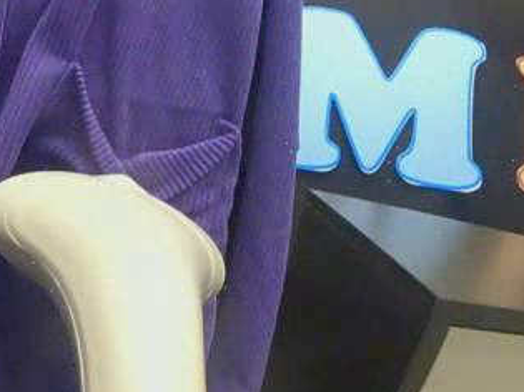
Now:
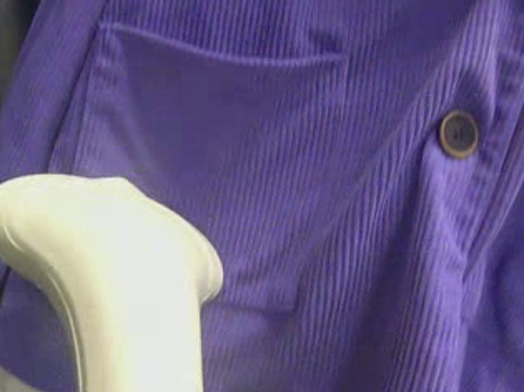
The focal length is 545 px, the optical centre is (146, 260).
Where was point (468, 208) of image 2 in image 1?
out of view
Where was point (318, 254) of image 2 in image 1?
out of view
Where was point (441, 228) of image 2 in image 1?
out of view
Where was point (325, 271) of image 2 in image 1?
out of view
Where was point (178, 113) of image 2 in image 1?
out of view
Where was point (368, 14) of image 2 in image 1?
out of view
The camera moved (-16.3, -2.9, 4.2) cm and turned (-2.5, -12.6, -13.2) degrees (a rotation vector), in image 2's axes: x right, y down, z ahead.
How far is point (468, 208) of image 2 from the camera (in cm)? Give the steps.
Same point in image 1: out of view, so can't triangulate
Depth by eye: about 20.6 cm
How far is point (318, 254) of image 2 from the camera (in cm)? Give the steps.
Same point in image 1: out of view, so can't triangulate
Depth by eye: about 23.6 cm
